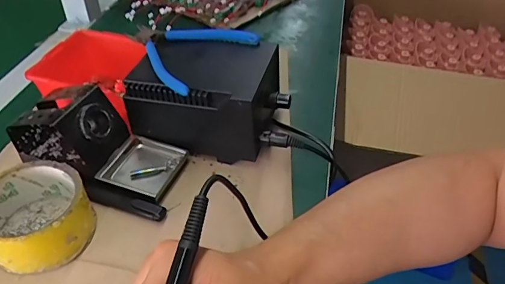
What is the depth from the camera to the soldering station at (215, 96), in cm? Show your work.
Edge pixels: (124, 105), (283, 105)
True size parallel to the image plane ≈ 17.3 cm
Apparent size = 283 - 124 = 159 px
Focal length ≈ 420 px
Distance from the camera = focal length × true size / apparent size = 420 × 17.3 / 159 = 45.7 cm
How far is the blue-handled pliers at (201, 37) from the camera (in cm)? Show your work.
Edge pixels: (137, 35), (260, 37)
True size parallel to the image plane ≈ 13.3 cm
Apparent size = √((260 - 137)² + (37 - 35)²) = 123 px
Distance from the camera = focal length × true size / apparent size = 420 × 13.3 / 123 = 45.4 cm
